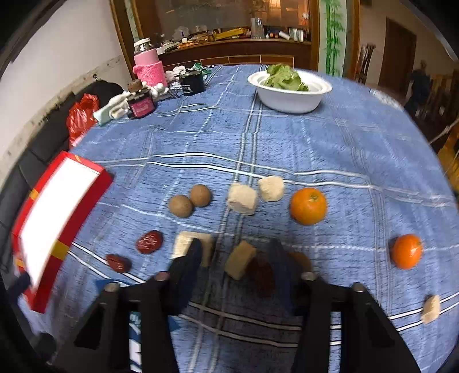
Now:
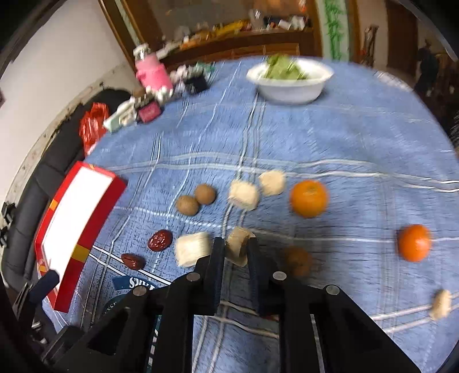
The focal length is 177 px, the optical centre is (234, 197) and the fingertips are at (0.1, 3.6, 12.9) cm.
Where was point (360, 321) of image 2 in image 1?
[379, 318]
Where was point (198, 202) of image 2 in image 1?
[193, 203]
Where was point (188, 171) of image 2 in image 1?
[181, 171]
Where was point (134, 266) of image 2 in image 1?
[119, 268]
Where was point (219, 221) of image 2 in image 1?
[216, 225]
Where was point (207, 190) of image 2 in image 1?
[203, 191]
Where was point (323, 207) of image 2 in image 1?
[323, 215]
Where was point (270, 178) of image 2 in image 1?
[269, 184]
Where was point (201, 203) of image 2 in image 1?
[195, 205]
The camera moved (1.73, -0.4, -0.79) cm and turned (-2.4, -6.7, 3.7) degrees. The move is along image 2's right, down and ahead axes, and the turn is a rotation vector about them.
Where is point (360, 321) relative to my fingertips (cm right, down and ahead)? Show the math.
In image 1: (379, 318)
Lens distortion: too large to triangulate
Estimated depth: about 4.1 cm
Right of the camera: about 4.7 cm
Down from the camera: about 4.7 cm
Offset = (right, down, depth) - fingertips = (4.7, 4.7, 4.1) - (0.1, 3.6, 12.9) = (4.6, 1.1, -8.8) cm
Between the fingers? no
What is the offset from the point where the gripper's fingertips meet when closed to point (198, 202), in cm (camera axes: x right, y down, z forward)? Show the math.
In image 1: (193, 203)
Lens distortion: small
Without the rotation = (193, 203) rotated by (2.4, 6.7, -3.7) degrees = (215, 197)
Shift in x = 215 - 198 = 17 px
Pixels from centre = 215 - 234 = -19 px
Depth = (focal length * move right - pixels from centre * move ahead) / shift = (177 * 1.73 - (-19) * (-0.79)) / 17 = (306.21 - 15.01) / 17 = 291.2 / 17 = 17.1 cm
Right of the camera = (x - centre x) * depth / focal length = (198 - 234) * 17.1 / 177 = -3.5 cm
Down from the camera = (y - centre y) * depth / focal length = (202 - 197) * 17.1 / 177 = 0.5 cm
Offset = (right, down, depth) - fingertips = (-3.5, 0.5, 17.1) - (0.1, 3.6, 12.9) = (-3.6, -3.1, 4.2) cm
Between the fingers? no
